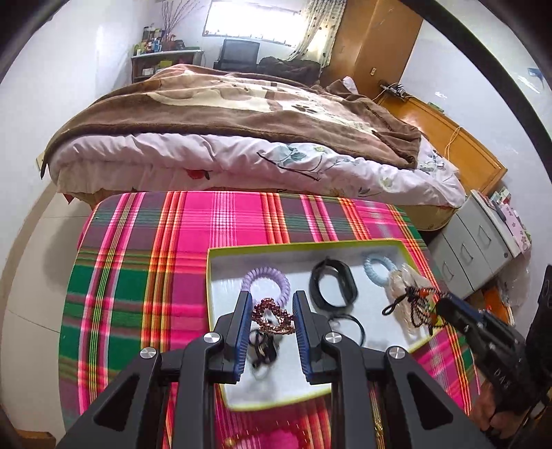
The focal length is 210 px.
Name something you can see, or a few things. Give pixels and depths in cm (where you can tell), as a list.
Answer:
- black band [333, 285]
- purple rhinestone bracelet [273, 316]
- amber bead [419, 304]: 15.6 cm
- brown blanket [242, 114]: 66.2 cm
- purple coil hair tie [266, 280]
- grey drawer cabinet [473, 249]

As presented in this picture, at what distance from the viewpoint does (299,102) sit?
1.01 metres

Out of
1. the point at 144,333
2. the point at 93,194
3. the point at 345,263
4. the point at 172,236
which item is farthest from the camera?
the point at 93,194

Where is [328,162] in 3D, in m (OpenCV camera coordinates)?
(0.161, -0.230, 0.576)

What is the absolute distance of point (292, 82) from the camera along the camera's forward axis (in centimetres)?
146.0

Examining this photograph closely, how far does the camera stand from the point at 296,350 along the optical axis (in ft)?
0.62

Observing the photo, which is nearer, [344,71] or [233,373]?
[233,373]

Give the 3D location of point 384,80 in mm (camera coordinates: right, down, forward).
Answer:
(1120, -1619, 1448)

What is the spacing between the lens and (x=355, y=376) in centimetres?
5.7

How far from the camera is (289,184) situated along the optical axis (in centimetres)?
57.7

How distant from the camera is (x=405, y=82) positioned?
135.0 cm

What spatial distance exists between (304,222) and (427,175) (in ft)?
2.95

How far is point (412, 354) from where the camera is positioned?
206 millimetres

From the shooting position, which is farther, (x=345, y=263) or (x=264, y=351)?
(x=345, y=263)

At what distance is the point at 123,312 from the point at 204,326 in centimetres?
8.9

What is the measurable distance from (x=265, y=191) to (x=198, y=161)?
20.3 cm

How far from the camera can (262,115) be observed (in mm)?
671

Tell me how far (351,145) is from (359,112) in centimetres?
86.0
